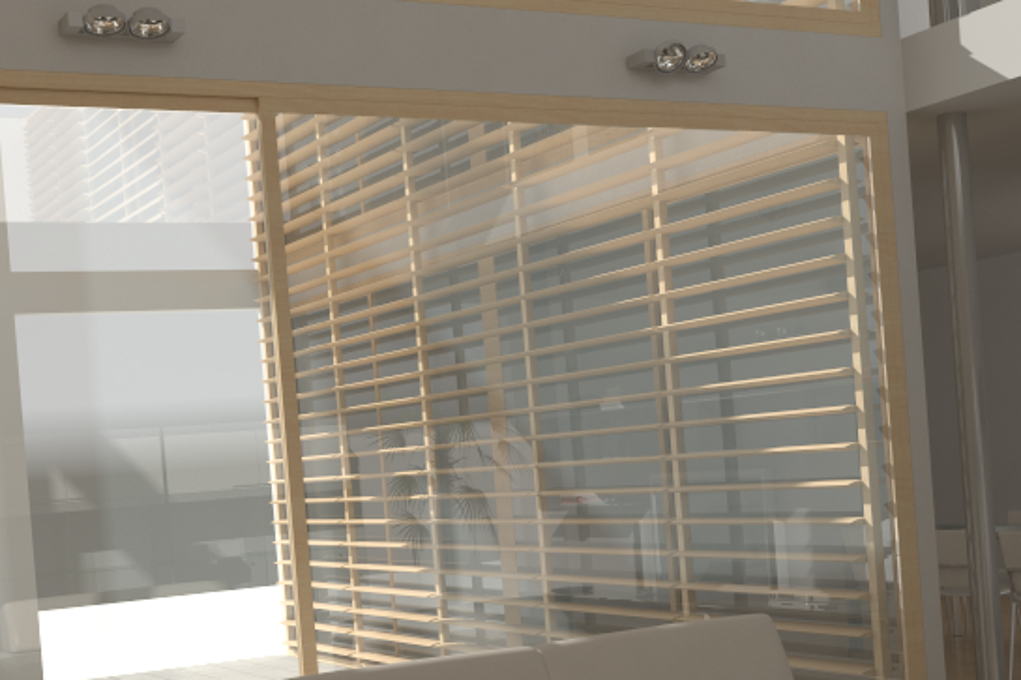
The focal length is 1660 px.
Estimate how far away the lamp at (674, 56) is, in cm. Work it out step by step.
Edges: (626, 59), (723, 57)
Real size: about 36.0 cm
Apparent size = sqrt((723 - 626)^2 + (59 - 57)^2) = 97 px
Depth = focal length * real size / apparent size = 1660 * 36.0 / 97 = 616.1 cm
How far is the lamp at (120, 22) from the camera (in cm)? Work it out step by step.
Edges: (58, 23), (182, 28)
Real size: about 38.1 cm
Apparent size = sqrt((182 - 58)^2 + (28 - 23)^2) = 124 px
Depth = focal length * real size / apparent size = 1660 * 38.1 / 124 = 510.0 cm
